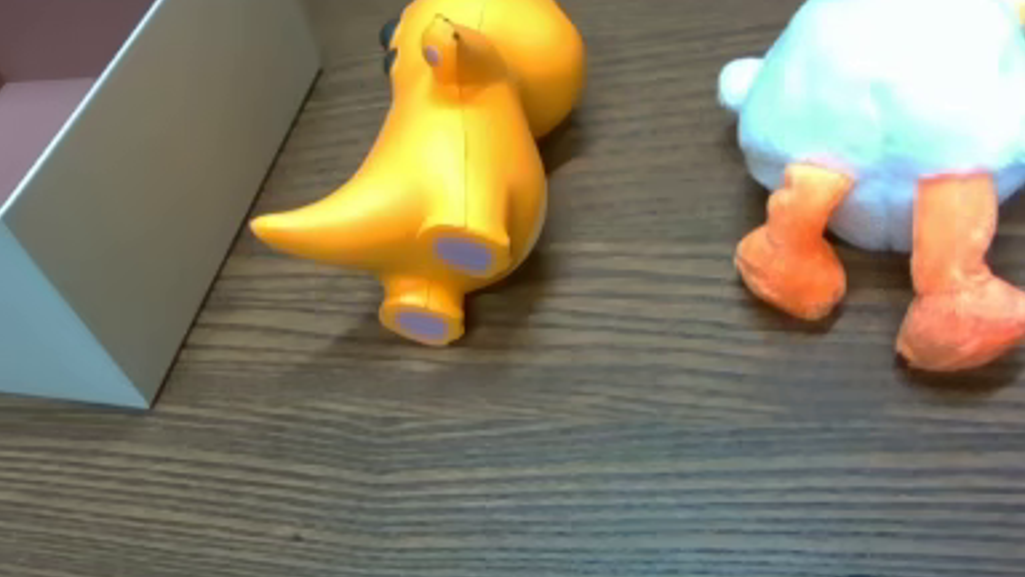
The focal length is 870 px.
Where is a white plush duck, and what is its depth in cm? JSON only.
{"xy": [908, 100], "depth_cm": 21.7}
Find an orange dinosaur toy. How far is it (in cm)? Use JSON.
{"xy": [455, 137], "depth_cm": 24.7}
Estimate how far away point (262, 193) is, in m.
0.353
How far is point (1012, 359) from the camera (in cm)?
22.9
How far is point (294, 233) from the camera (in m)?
0.248
